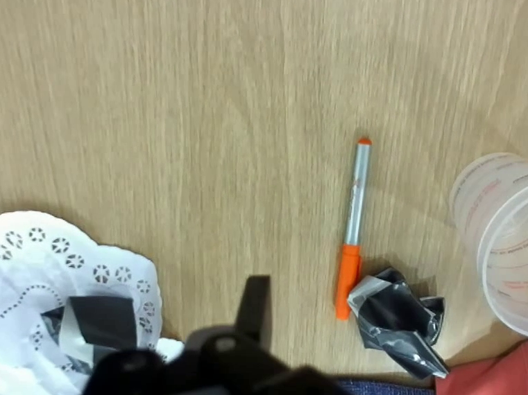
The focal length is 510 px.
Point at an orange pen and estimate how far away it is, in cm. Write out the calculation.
Position in the image: (349, 268)
Endpoints: (342, 320), (368, 139)
Size in pixels = sqrt((368 - 342)**2 + (320 - 139)**2) = 183 px
Actual size ~ 13.7 cm
Distance from the camera = focal length * actual size / size in pixels = 510 * 13.7 / 183 = 38.2 cm
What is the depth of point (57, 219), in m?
0.35
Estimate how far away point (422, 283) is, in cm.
39.0
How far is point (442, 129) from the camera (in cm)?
34.4
